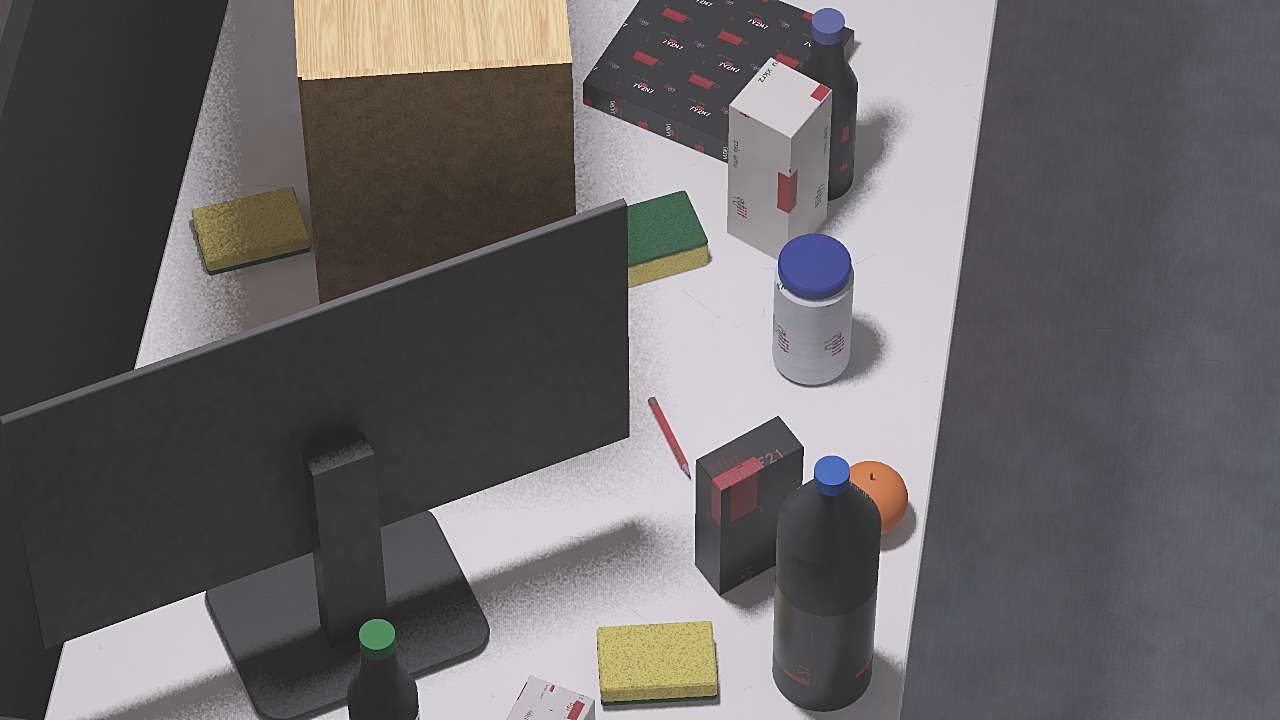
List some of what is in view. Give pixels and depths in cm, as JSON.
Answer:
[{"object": "bottle", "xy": [826, 590], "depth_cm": 410.2}, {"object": "monitor", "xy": [327, 460], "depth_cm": 407.8}]

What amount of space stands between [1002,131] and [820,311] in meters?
1.26

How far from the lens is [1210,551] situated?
5.24 meters

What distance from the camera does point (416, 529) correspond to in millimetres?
4362

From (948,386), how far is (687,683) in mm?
1190

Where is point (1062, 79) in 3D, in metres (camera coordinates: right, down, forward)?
(0.488, -0.324, 5.622)

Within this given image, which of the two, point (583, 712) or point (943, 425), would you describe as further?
point (943, 425)

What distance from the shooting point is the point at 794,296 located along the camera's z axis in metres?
4.36

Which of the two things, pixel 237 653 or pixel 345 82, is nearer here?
pixel 345 82

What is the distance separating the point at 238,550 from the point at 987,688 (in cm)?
122.7

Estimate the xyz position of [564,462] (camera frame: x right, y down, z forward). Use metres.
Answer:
(-0.068, 0.093, 4.416)

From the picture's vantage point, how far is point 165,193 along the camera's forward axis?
5291mm

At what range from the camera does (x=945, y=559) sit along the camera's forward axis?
5.24 m

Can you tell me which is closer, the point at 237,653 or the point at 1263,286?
the point at 237,653

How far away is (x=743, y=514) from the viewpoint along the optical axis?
13.934 ft

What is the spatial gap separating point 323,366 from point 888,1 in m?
0.95

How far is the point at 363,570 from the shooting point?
13.826 feet

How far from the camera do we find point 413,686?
410.5 centimetres
